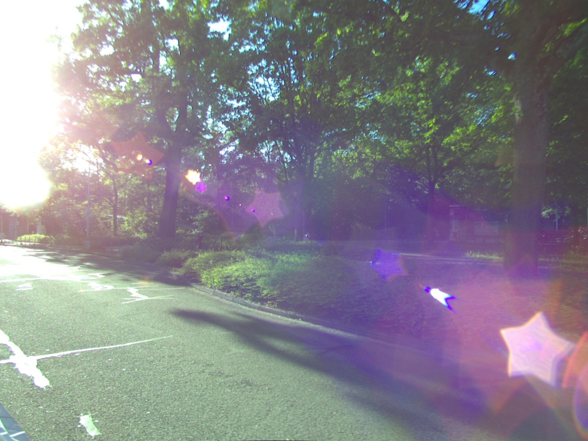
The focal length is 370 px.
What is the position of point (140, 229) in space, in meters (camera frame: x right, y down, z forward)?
(-14.25, 0.82, 33.47)

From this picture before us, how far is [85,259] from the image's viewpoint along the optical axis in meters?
24.4

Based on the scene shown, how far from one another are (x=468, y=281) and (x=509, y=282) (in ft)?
1.95

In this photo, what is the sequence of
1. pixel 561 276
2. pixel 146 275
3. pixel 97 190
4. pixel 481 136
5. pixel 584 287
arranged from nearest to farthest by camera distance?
pixel 584 287 → pixel 561 276 → pixel 146 275 → pixel 481 136 → pixel 97 190

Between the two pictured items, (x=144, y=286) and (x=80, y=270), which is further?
(x=80, y=270)

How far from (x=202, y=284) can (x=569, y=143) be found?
471 inches

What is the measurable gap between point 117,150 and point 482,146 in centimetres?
1816

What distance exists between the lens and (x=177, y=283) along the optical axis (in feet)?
39.5

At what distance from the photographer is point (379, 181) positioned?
29.7m

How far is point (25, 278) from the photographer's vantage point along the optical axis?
43.3 ft

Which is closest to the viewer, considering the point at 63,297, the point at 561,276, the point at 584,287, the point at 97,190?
the point at 584,287

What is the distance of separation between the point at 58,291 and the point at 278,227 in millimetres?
26879

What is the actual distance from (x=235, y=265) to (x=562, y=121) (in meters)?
11.3

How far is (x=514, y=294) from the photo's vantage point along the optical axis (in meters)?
5.22

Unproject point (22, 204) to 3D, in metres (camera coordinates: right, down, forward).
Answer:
(-36.15, -2.05, 47.23)

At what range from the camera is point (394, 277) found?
6.91 metres

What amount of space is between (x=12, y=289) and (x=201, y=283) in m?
5.69

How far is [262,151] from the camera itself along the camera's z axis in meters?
14.1

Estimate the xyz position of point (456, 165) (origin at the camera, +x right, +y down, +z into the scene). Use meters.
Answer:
(8.55, -2.83, 19.69)

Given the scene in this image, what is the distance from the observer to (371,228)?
137 ft

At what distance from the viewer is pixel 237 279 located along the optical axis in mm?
8530

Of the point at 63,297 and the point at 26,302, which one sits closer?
the point at 26,302

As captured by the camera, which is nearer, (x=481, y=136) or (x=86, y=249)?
(x=481, y=136)
